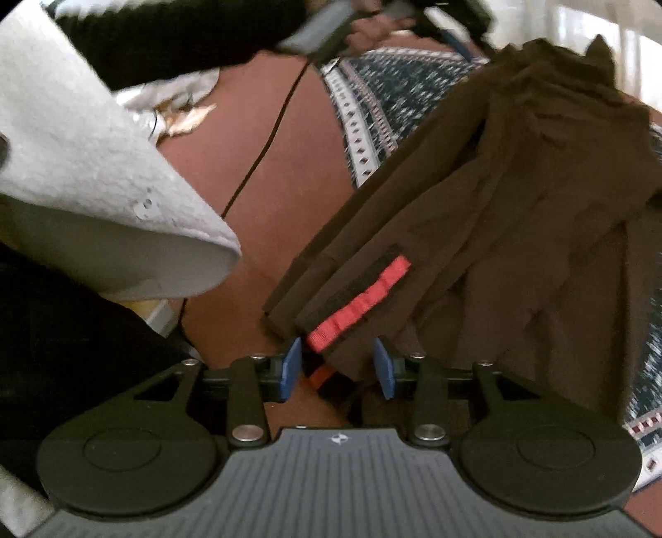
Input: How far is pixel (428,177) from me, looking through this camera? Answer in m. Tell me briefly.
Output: I'd say 0.248 m.
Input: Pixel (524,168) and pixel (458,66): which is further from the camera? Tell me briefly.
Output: Pixel (458,66) sits farther back.
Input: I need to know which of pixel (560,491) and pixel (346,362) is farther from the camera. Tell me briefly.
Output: That would be pixel (346,362).
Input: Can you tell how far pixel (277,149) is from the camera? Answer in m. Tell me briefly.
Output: It's about 0.399 m away.
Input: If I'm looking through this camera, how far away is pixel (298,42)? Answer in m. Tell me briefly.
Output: That's 0.197 m.
